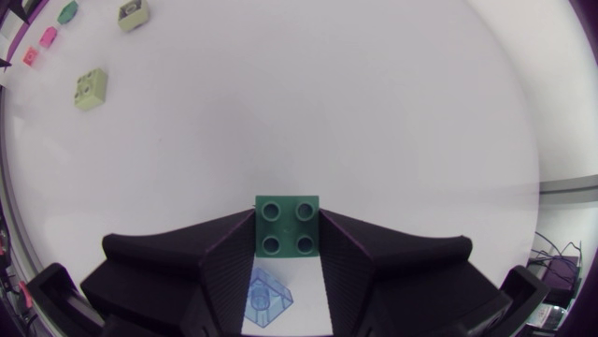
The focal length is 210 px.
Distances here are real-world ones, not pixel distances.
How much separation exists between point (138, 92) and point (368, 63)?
8.22 inches

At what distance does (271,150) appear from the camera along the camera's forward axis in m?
0.152

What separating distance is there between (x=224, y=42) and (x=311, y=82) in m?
0.084

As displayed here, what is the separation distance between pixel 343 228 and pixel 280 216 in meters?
0.039

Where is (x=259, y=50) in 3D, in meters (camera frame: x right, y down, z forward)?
(-0.026, -0.091, 0.162)

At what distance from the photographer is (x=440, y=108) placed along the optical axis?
0.598 feet

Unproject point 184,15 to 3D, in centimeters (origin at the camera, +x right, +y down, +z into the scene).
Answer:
(-10.6, -14.2, 15.8)

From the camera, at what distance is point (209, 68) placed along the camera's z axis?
15.4cm

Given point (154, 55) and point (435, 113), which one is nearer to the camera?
point (154, 55)

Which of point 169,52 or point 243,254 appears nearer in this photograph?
point 243,254

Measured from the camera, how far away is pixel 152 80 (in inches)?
5.76

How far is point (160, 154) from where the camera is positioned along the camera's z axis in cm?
14.0

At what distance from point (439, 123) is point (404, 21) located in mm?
134

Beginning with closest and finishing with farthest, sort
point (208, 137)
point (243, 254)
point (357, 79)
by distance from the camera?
point (243, 254) < point (208, 137) < point (357, 79)

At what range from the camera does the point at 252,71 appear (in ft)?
0.521

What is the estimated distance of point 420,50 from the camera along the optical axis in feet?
0.625

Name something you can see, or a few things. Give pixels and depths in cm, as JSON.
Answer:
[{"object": "blue brick", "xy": [268, 299], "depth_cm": 11.8}, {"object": "dark green brick", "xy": [287, 227], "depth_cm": 9.8}]

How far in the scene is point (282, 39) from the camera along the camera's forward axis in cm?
16.6
